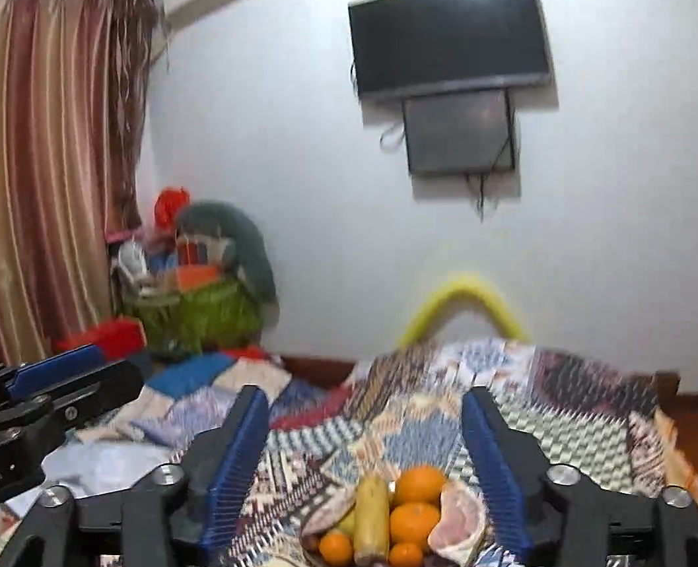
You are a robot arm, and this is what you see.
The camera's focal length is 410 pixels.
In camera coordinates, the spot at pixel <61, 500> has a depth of 2.5 in.
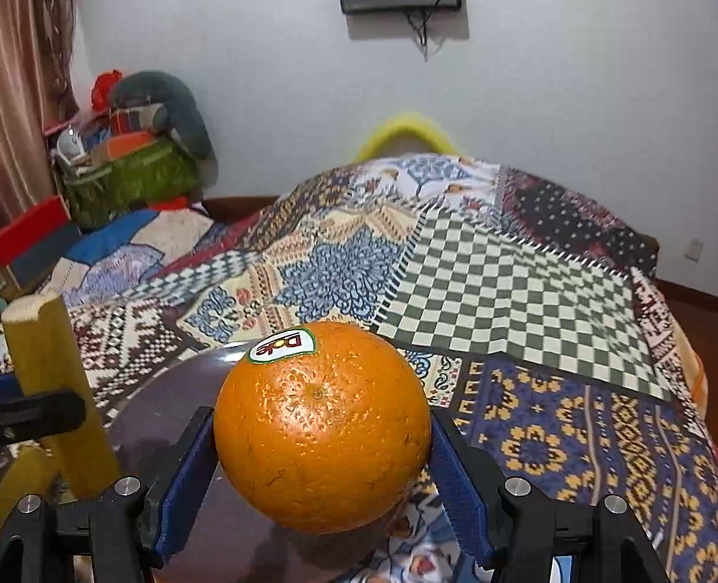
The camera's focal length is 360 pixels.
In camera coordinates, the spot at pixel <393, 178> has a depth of 17.9 in.
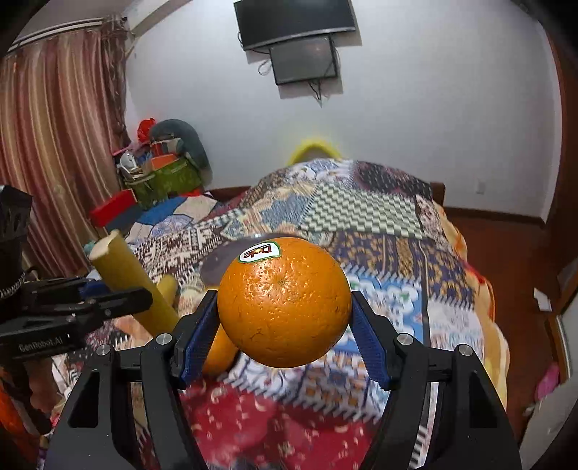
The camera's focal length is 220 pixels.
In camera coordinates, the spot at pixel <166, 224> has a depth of 38.4 in.
